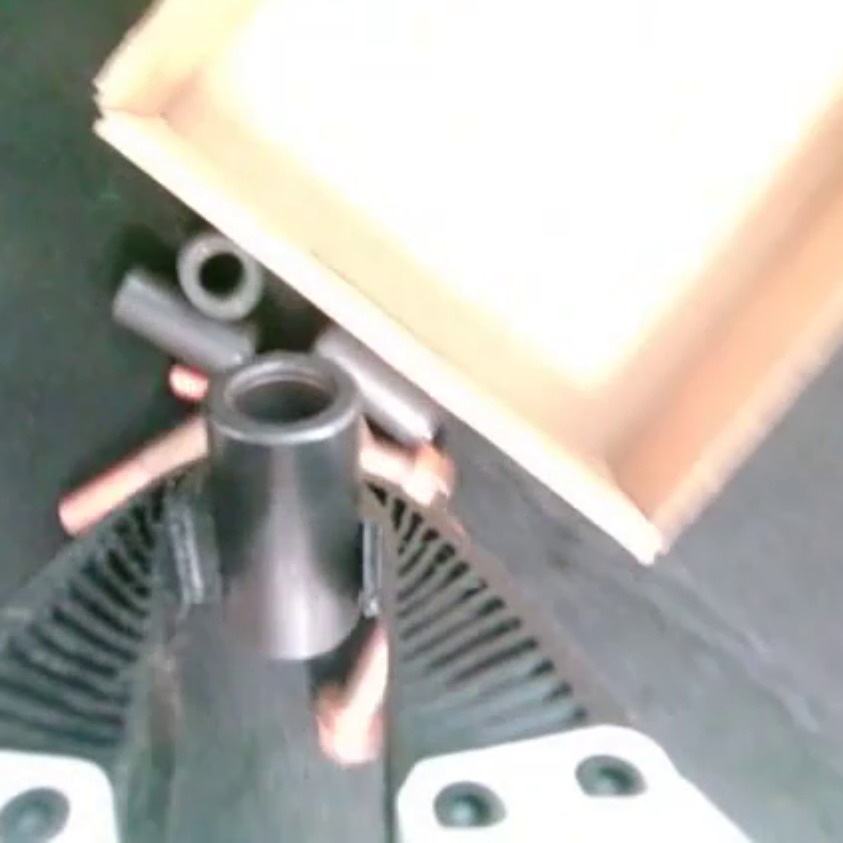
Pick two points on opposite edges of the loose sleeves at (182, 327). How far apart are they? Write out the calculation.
Physical span ≈ 1.4 cm
Endpoints: (168, 354), (193, 308)
Apparent span = sqrt((193 - 168)^2 + (354 - 308)^2) = 52 px
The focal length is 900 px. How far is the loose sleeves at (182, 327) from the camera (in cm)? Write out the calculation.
Distance from the camera = focal length * physical span / apparent span = 900 * 1.4 / 52 = 24.2 cm
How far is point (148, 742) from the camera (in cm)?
8.7
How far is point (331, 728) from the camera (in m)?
0.259
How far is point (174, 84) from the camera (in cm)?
22.6
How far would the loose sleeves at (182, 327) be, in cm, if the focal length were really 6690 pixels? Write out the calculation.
Distance from the camera = focal length * physical span / apparent span = 6690 * 1.4 / 52 = 180.1 cm
